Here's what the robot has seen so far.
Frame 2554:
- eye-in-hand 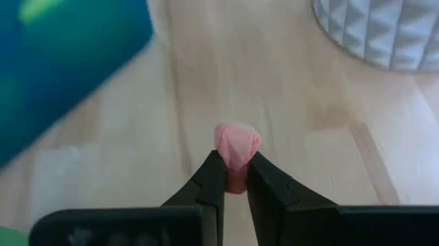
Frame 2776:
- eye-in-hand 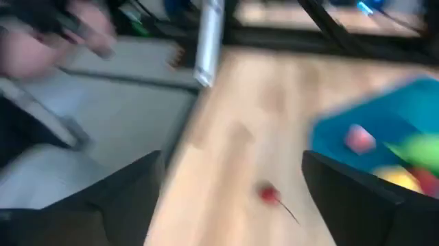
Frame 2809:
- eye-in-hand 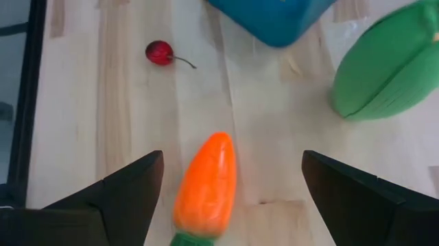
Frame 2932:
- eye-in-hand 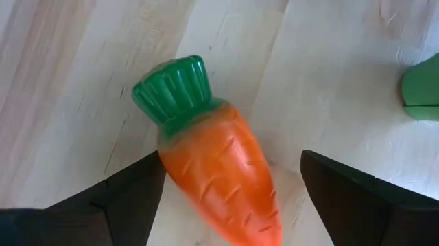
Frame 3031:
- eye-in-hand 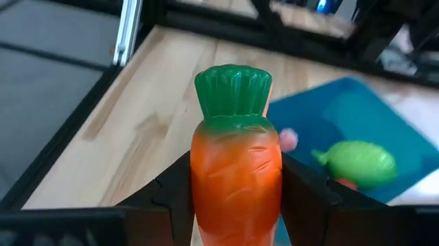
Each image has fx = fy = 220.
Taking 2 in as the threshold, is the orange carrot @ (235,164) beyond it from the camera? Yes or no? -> Yes
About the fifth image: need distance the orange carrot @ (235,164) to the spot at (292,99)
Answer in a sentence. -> The distance is about 6.9 in.
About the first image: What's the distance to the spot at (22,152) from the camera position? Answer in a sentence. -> I'd estimate 5.9 in.
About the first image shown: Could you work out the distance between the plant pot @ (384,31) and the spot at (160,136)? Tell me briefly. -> Around 6.0 in.
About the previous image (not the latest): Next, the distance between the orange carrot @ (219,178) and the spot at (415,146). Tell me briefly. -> Somewhere around 4.9 in.
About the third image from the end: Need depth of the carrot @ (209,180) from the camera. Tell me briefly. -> 5.6 in from the camera.
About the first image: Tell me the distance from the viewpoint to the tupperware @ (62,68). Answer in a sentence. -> I'd say 5.1 in.
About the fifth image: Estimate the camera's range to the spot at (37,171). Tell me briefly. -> About 8.6 in from the camera.
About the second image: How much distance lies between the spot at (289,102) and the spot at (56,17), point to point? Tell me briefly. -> Looks like 14.5 in.
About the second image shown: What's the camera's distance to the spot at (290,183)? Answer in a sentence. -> The depth is 11.0 in.
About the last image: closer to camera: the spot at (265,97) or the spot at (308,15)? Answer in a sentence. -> It's the spot at (265,97).
